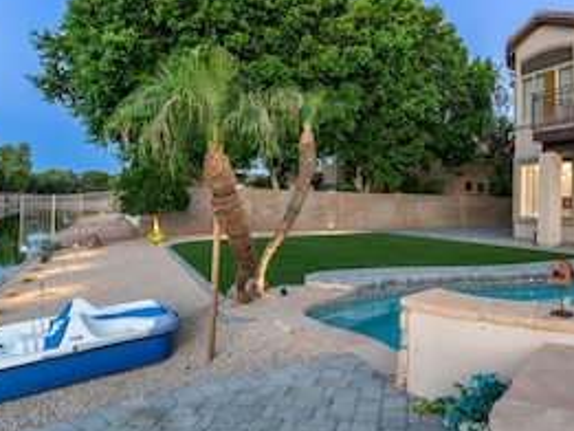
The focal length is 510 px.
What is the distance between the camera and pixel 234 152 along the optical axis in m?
19.1

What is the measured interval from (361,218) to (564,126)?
11282 mm

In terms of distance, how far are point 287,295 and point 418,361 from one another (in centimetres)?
448

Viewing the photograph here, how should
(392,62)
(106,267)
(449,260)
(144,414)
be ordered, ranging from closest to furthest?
(144,414) → (449,260) → (106,267) → (392,62)

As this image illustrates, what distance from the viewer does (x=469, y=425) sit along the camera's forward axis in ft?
10.7

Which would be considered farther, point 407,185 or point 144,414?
point 407,185

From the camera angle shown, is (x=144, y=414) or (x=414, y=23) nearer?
(x=144, y=414)

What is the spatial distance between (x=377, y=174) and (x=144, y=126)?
51.2ft

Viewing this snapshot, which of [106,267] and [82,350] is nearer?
[82,350]

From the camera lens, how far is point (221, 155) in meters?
7.50

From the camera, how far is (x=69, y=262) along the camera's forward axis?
15369 mm

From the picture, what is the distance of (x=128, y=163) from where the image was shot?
2045cm

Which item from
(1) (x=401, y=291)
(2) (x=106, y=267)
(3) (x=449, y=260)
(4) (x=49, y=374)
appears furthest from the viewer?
(2) (x=106, y=267)

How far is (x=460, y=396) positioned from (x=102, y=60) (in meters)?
16.0

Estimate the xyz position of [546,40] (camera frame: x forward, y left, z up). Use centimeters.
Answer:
(1377, -776, 522)

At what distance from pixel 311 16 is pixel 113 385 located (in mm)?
16499

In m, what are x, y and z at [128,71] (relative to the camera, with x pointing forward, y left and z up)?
(17.35, 4.72, 4.63)

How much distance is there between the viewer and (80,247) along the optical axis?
18.9 m

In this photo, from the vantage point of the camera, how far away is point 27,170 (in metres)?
77.0

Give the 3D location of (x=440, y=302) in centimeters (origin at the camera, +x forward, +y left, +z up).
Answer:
(405, -128, -70)

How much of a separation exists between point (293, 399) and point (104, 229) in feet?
72.0

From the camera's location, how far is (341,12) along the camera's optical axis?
66.4 feet

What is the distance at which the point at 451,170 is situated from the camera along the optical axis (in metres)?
24.4
